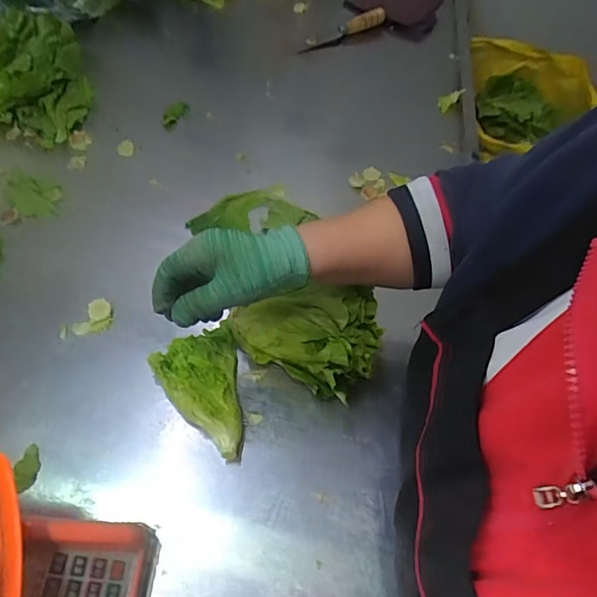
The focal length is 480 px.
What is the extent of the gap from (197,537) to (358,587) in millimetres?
149

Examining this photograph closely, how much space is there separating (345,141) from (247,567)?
120.5cm

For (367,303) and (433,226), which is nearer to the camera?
(433,226)

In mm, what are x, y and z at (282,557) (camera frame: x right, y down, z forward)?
(-15, 234, 430)

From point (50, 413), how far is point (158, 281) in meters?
0.23

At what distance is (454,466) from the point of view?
285 mm

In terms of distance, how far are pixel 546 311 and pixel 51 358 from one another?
480 mm

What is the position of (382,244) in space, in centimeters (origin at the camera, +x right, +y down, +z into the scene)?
(6.9, -4.6, 40.6)

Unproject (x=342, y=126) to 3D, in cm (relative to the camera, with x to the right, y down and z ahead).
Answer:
(11.8, -46.7, 131.0)

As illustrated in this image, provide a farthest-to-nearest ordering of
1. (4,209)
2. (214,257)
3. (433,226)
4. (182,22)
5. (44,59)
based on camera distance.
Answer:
(182,22), (44,59), (4,209), (433,226), (214,257)

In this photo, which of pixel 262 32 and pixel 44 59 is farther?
pixel 262 32

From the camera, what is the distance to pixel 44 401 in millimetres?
483

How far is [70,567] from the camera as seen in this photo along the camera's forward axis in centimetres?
35.3

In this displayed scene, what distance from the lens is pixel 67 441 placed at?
0.47 m

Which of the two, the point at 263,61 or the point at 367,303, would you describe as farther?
the point at 263,61

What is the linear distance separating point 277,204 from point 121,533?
406 millimetres

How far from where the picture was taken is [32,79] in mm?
688

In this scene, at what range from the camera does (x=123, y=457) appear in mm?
470

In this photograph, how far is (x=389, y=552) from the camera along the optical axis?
1.422ft

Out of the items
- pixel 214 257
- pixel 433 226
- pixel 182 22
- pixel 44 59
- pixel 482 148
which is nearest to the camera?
pixel 214 257

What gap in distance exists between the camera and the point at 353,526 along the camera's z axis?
1.460 ft

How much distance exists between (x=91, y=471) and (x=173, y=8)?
36.49 inches

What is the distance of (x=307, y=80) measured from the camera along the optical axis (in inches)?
41.74
